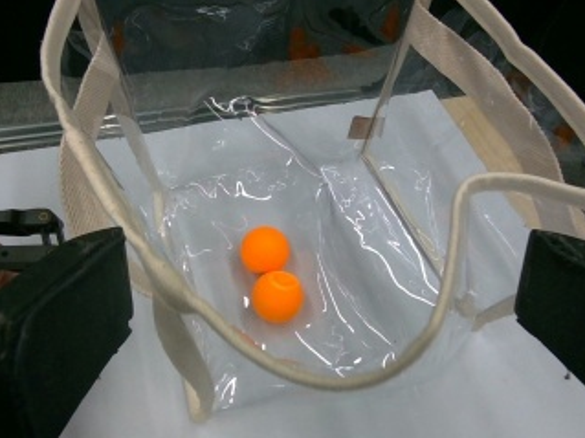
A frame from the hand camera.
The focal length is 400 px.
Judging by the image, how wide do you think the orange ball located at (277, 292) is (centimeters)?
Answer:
The orange ball located at (277, 292) measures 3.9 centimeters across.
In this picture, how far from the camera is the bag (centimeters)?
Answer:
The camera is separated from the bag by 40.3 centimeters.
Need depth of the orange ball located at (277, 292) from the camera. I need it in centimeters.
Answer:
The orange ball located at (277, 292) sits 30.2 centimeters from the camera.
